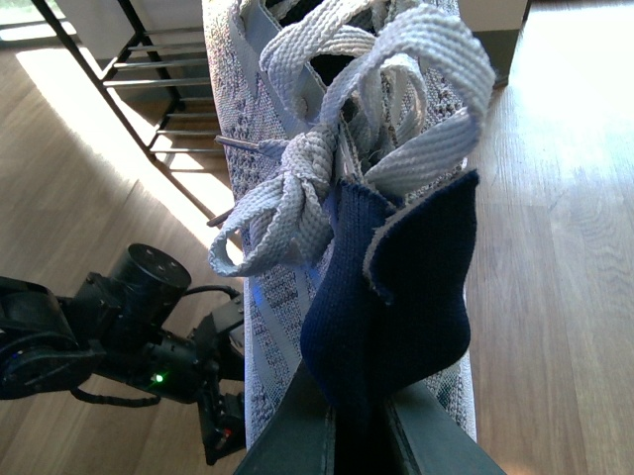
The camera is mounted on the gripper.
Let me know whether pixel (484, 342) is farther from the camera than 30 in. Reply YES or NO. NO
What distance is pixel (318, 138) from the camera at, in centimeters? Looks like 7.8 cm.
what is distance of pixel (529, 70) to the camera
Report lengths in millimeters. Depth: 889 mm.
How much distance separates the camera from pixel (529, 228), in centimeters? Estimated at 65.6 cm.
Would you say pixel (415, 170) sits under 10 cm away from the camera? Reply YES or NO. YES
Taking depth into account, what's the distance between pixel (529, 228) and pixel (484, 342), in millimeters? ~225 mm
